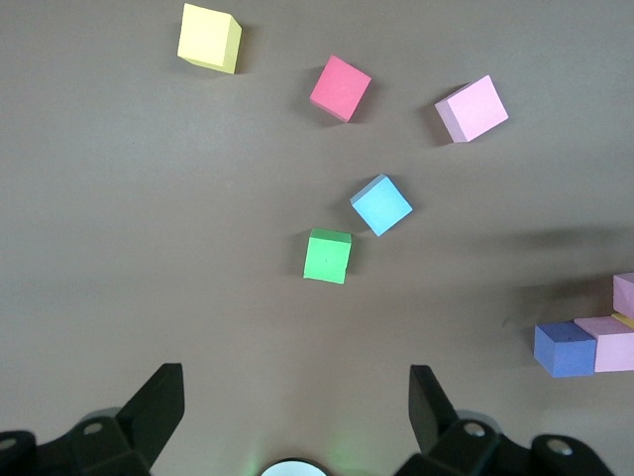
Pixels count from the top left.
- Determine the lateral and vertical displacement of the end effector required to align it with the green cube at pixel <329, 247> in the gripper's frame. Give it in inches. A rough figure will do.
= right: 1, up: 1
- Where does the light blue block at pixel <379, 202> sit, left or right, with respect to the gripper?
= right
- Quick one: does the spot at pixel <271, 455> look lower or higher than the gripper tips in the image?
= Lower
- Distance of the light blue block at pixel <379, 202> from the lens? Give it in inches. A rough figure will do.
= 21
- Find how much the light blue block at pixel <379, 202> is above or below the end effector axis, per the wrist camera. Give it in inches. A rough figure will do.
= up: 3
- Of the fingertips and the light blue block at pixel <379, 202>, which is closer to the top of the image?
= The light blue block at pixel <379, 202>
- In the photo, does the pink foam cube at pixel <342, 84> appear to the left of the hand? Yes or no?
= No
